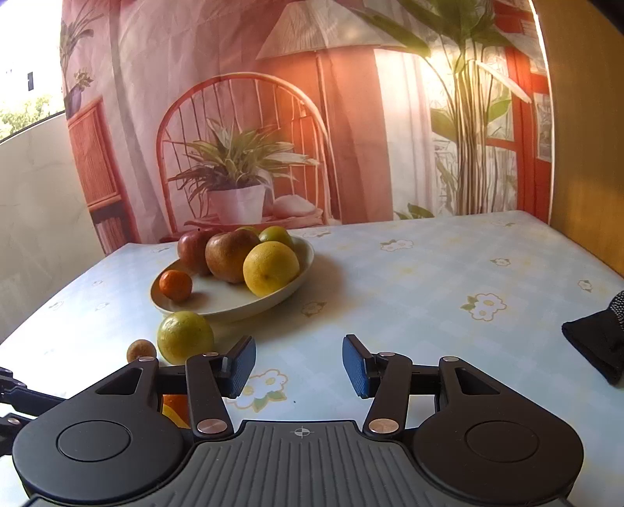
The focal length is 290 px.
**Question:** camera fixed. does the fruit bowl at (217, 300) move left or right to get centred horizontally? Answer in JSON.
**Answer:** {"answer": "right"}

**Question:** Does the yellow lemon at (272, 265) come in narrower than 7 centimetres? Answer in JSON.
**Answer:** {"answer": true}

**Question:** What camera-frame translation would place the fruit bowl at (217, 300) exactly where the yellow lemon at (272, 265) is (left/right, up/down, forward/back)? Answer in centimetres. Use signs: + is right and up and forward. Answer in JSON.
**Answer:** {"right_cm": 6.4, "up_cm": 3.8, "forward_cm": -3.9}

